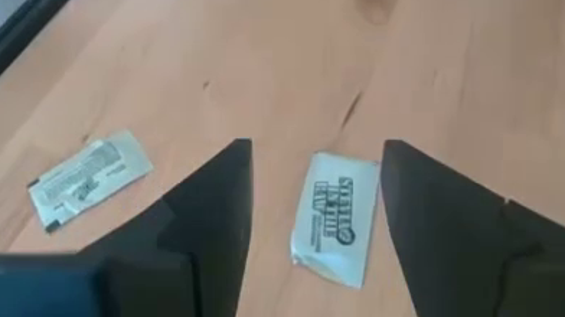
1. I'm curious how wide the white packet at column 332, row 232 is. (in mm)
Around 34 mm.
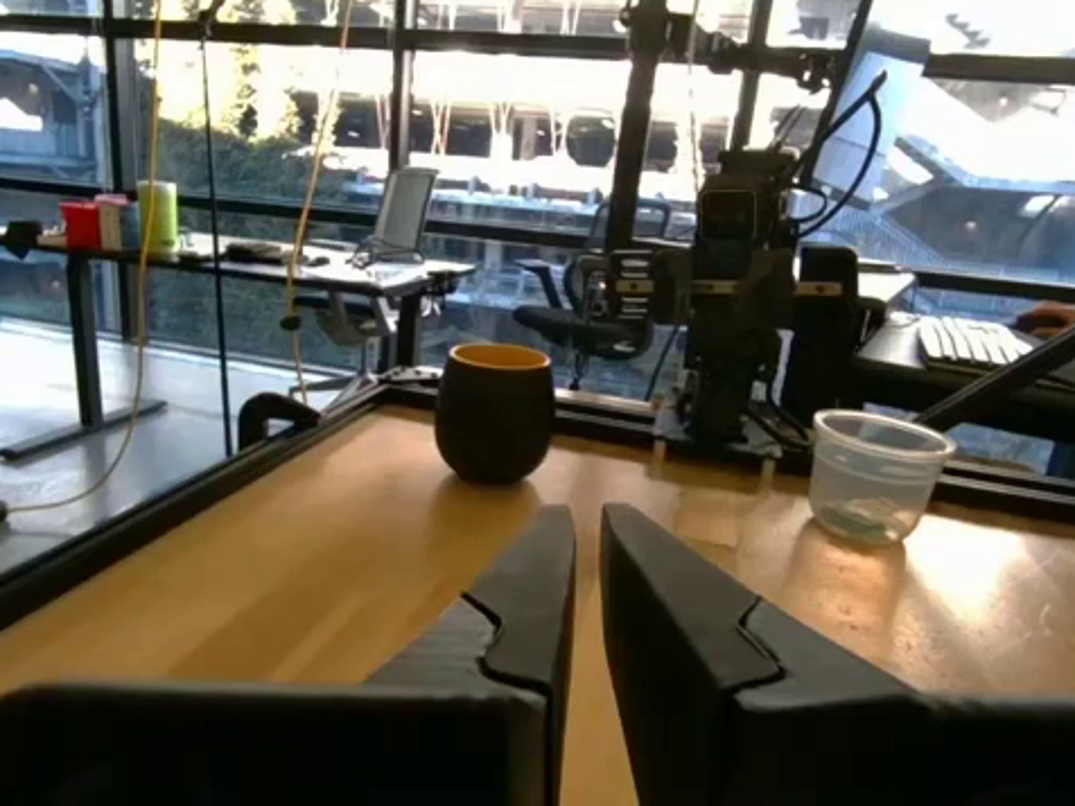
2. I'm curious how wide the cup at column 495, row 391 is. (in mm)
Around 99 mm.
